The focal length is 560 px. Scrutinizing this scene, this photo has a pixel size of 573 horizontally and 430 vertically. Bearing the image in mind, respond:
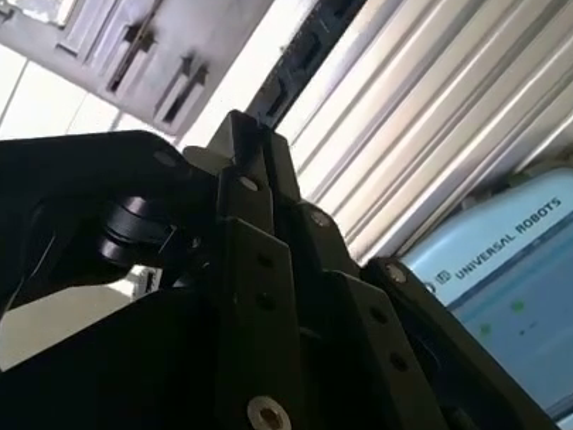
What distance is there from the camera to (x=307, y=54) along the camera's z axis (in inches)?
5.61

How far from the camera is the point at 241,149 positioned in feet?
0.453

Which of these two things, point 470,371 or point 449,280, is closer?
point 470,371

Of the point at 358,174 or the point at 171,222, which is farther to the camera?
the point at 358,174

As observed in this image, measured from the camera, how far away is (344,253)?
119 millimetres

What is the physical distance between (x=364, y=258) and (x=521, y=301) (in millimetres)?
110

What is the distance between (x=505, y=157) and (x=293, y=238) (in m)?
0.298

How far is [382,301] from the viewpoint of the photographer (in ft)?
0.325

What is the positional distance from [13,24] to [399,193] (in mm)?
263

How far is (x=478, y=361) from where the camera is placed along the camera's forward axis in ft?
0.338

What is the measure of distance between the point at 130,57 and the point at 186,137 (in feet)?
0.245

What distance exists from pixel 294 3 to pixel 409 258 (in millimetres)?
181

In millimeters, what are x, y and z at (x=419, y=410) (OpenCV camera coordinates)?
(17, 25, 77)

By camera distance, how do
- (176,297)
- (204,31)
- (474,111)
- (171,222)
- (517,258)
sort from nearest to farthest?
(176,297)
(171,222)
(204,31)
(474,111)
(517,258)

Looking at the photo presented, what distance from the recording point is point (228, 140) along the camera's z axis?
14.4 centimetres

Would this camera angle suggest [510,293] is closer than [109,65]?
No

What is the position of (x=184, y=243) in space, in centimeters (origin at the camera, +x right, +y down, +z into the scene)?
(-2.0, 0.6, 10.9)

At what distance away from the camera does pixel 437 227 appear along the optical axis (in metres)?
0.379

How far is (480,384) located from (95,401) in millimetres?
64

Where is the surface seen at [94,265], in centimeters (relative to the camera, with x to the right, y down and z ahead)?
(-3.5, 0.9, 10.0)

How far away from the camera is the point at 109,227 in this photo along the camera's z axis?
102 millimetres

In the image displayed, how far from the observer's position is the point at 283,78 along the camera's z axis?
149 millimetres

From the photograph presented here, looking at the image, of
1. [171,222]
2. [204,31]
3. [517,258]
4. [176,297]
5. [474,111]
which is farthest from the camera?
[517,258]
